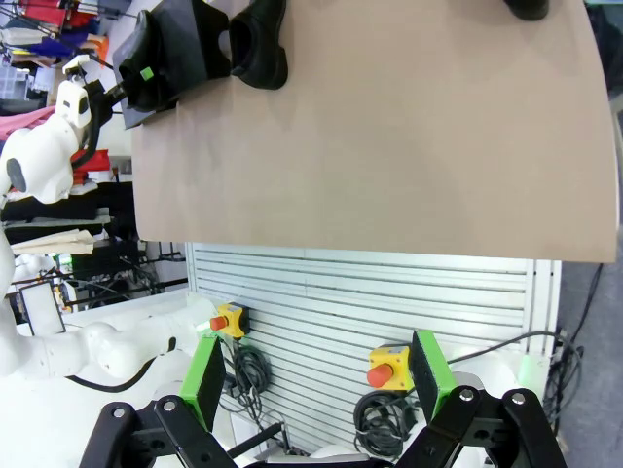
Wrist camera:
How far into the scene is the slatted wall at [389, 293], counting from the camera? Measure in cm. ~67 centimeters
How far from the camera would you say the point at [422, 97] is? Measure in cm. ~44 centimeters
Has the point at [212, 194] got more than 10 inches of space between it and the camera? yes
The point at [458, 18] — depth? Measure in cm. ~38 centimeters
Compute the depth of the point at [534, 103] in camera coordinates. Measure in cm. ~35 centimeters
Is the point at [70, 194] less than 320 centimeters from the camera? yes
